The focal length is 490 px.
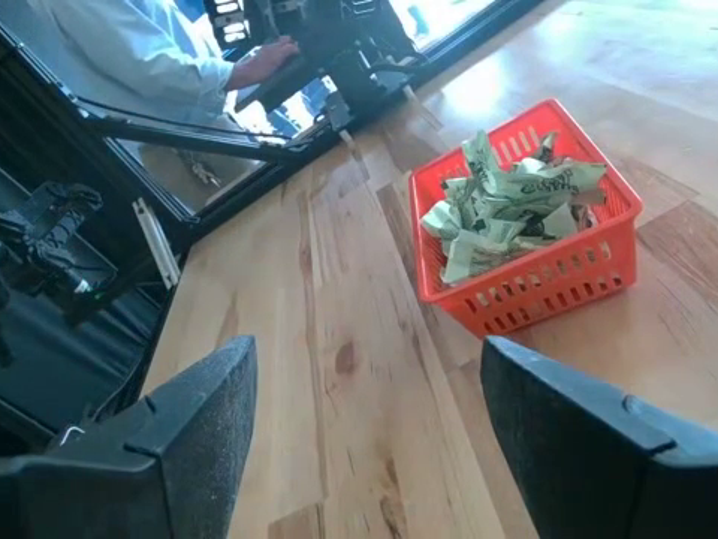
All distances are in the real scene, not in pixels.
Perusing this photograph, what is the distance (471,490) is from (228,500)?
0.603ft

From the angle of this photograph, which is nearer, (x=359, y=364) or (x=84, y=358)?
(x=359, y=364)

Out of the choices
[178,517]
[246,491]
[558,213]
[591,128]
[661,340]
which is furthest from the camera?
[591,128]

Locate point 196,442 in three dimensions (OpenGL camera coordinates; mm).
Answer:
(-24, -25, -69)

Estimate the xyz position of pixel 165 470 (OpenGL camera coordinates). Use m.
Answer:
(-0.024, -0.025, -0.059)

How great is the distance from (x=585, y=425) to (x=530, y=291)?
0.203m

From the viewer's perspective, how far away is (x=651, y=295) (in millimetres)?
261

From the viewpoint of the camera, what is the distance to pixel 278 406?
0.365 m

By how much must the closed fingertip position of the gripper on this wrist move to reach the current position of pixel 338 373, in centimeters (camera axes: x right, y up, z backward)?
(-1.9, -5.7, -24.5)

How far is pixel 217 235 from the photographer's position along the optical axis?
765 mm

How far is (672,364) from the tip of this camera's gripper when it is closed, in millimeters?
185

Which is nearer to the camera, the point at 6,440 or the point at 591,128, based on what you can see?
the point at 591,128

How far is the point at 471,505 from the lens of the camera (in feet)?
0.760

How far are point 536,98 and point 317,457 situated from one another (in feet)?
1.321

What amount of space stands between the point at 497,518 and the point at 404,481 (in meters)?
0.054

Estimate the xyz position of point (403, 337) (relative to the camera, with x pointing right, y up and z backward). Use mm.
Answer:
(30, -48, -345)

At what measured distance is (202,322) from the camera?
555 mm

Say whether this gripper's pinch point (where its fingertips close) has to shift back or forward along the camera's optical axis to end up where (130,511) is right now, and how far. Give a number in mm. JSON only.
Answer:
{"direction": "back", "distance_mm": 59}

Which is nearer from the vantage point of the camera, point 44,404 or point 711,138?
point 711,138

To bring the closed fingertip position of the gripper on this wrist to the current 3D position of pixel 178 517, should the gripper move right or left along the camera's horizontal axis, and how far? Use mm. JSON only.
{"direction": "left", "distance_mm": 28}

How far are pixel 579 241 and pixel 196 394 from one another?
216 mm

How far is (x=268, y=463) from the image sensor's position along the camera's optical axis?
12.87 inches

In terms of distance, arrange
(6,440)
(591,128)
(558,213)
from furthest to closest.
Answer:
(6,440) → (591,128) → (558,213)

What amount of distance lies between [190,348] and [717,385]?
463 mm

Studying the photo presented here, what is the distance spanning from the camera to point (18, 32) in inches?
26.63

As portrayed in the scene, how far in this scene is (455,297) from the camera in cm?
26.6

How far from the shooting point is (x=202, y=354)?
498 mm
